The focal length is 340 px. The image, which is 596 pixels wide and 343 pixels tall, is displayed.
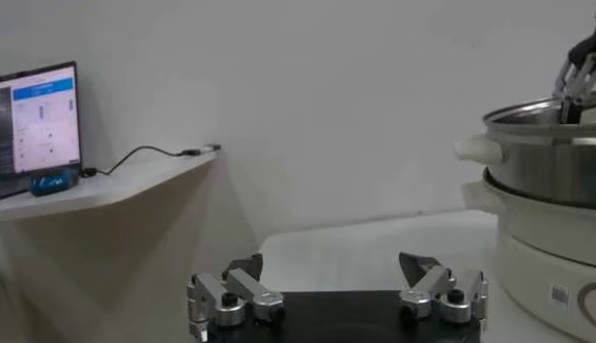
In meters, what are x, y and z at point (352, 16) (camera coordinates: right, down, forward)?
(0.108, -0.302, 0.670)

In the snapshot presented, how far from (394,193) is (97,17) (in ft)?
2.456

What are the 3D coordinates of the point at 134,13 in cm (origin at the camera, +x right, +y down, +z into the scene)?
(-34.9, -33.6, 75.0)

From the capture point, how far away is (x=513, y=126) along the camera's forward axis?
12.93 inches

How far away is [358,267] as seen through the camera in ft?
1.812

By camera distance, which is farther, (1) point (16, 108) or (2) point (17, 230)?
(2) point (17, 230)

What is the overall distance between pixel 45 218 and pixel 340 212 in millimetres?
761

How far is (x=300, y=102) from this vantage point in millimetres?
723

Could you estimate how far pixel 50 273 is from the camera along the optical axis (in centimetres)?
93.3

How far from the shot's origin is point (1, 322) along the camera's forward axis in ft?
2.703

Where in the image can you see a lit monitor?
[31,120]

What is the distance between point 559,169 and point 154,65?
29.79 inches

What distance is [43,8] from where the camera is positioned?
0.786 metres

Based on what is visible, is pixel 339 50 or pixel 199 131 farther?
pixel 199 131

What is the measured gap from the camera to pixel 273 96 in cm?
73.1

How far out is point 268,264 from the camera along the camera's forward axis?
24.92 inches

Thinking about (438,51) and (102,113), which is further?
(102,113)

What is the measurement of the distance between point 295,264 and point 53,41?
0.741 meters
